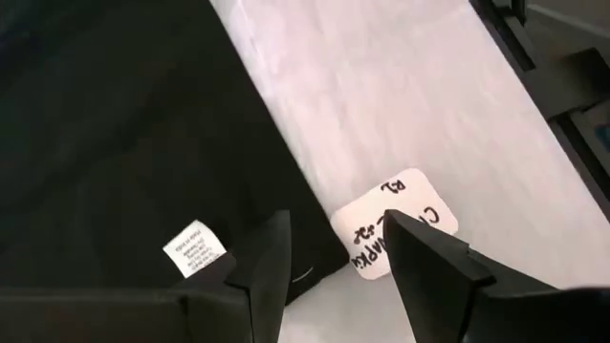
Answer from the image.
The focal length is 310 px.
Checking: how far is the white tag at (x=195, y=247) from my camera right now (centimeters)? Digits only.
16.0
Depth of the surface at (x=215, y=151) from the viewer (centimeters)? Digits only.
17.0
Which is farther away in this picture, the surface at (x=516, y=280) or the surface at (x=440, y=212)?
surface at (x=440, y=212)
Is the surface at (x=374, y=263) out past 40cm from the camera?
No.
